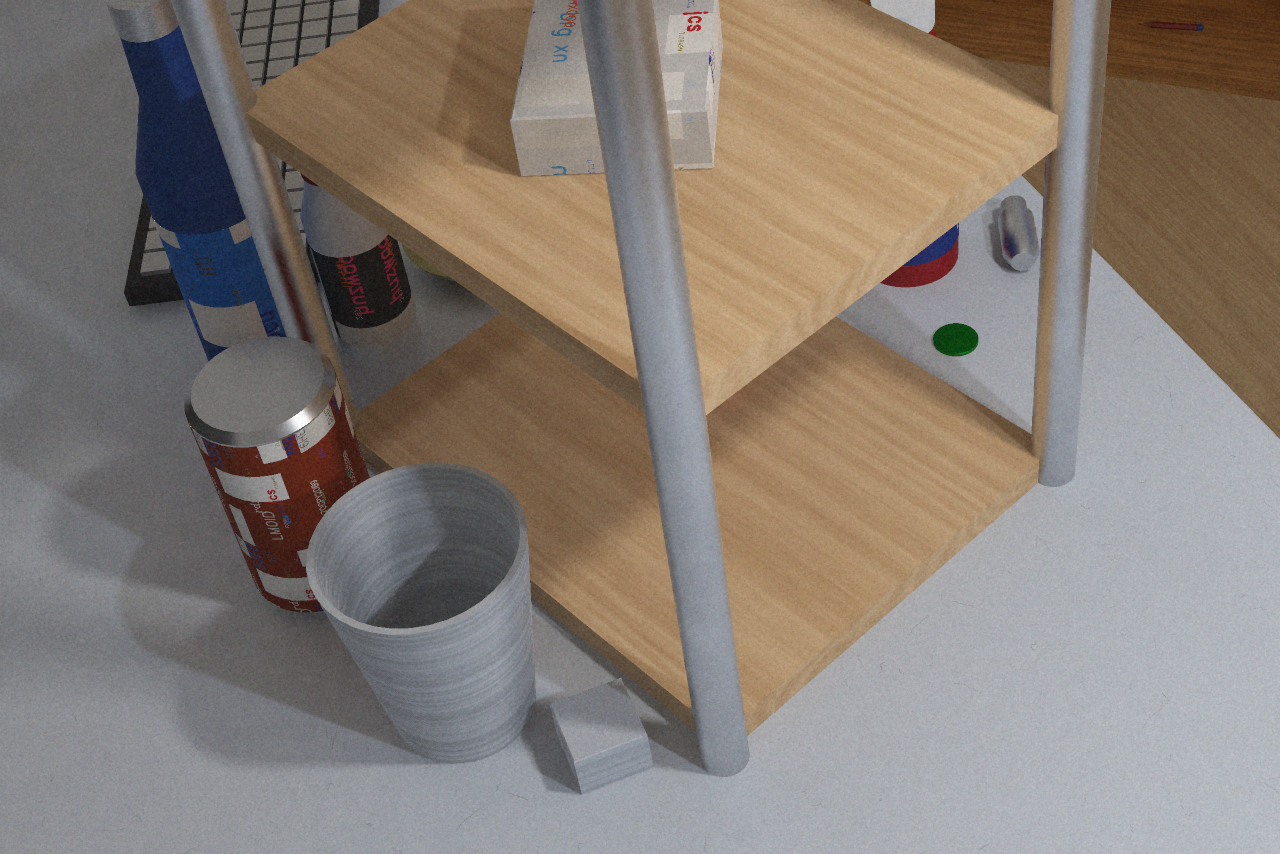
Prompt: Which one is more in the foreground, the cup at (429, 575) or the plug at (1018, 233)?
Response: cup

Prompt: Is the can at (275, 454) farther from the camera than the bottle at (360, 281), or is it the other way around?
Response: bottle

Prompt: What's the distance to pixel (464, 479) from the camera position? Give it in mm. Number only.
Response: 781

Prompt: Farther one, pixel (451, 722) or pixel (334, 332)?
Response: pixel (334, 332)

